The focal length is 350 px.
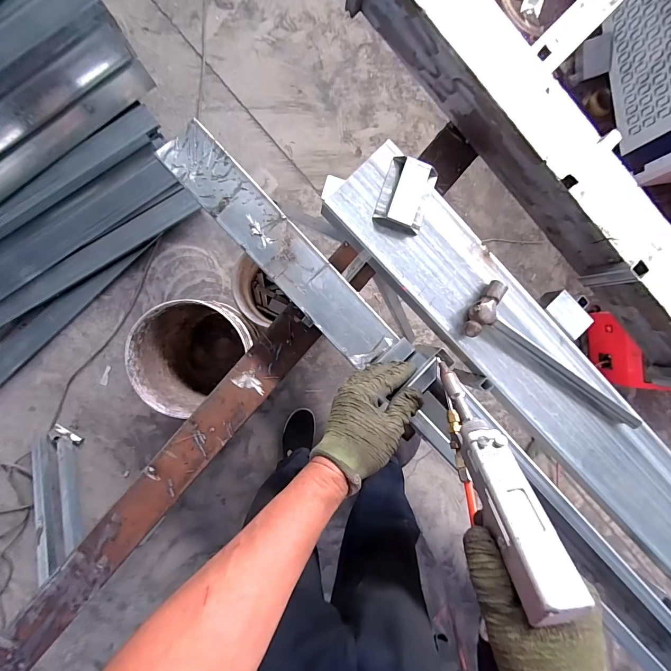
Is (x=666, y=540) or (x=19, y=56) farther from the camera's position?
(x=19, y=56)

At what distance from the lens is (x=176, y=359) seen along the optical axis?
1.135 meters

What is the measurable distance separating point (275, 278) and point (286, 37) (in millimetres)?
1148

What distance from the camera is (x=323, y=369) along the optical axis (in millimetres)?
1266

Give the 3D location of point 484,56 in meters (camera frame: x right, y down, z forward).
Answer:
(0.228, -0.427, 0.528)

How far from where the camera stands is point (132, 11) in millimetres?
1106

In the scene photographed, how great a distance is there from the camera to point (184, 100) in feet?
3.741

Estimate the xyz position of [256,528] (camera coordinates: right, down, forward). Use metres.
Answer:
(-0.072, 0.177, 0.318)

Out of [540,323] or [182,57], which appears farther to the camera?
[182,57]

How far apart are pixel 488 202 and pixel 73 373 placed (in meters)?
1.592

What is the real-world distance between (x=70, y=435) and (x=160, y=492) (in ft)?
2.705

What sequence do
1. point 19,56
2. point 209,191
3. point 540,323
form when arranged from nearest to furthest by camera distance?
point 209,191 → point 540,323 → point 19,56

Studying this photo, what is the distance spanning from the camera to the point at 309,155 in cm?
121.1

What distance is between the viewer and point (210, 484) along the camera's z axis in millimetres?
1237

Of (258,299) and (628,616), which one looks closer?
(628,616)

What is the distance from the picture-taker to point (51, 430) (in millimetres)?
1152

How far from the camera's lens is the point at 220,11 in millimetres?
1144

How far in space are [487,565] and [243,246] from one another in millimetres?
456

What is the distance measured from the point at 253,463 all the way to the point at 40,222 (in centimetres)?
105.8

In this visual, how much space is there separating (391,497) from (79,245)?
1.242m

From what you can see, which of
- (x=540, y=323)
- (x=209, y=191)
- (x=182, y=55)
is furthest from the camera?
(x=182, y=55)

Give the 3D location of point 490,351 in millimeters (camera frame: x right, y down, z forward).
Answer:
(252, 26, 560)

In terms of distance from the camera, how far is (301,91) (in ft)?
3.893
